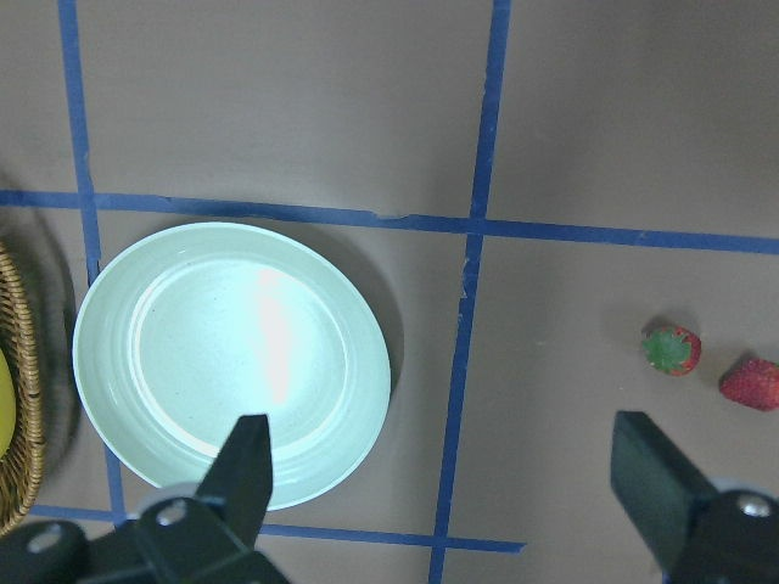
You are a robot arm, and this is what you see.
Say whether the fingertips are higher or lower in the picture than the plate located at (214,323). lower
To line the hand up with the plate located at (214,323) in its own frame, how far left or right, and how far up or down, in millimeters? left 133 millimeters, down 24 millimeters
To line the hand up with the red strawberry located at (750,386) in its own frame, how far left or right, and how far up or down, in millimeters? right 200 millimeters, down 58 millimeters
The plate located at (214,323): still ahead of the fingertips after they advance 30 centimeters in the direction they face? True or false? false
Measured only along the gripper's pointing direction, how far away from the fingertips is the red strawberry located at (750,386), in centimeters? 18.5 centimeters
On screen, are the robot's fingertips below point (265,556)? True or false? false
